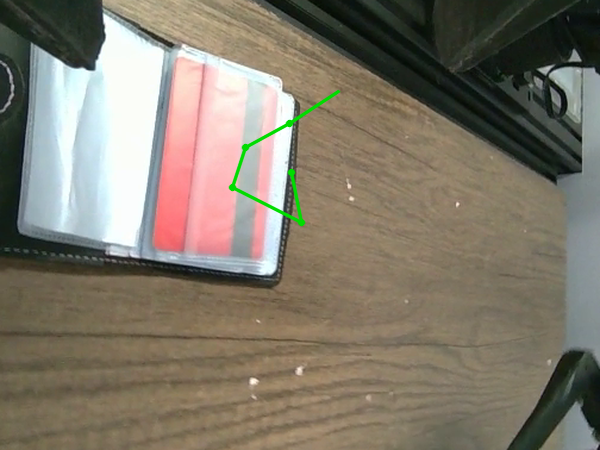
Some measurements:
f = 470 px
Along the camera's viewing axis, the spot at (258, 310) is 24 cm out.
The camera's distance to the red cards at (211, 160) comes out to 21 cm.
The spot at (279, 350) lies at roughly 25 cm from the camera.
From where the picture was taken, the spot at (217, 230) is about 21 cm away.
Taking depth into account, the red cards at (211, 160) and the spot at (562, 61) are 33 cm apart.
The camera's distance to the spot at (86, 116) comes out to 17 cm.
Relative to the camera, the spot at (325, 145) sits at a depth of 28 cm.
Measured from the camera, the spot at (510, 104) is 48 cm away.
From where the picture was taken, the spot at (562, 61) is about 39 cm away.
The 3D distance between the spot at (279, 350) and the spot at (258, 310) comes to 3 cm.
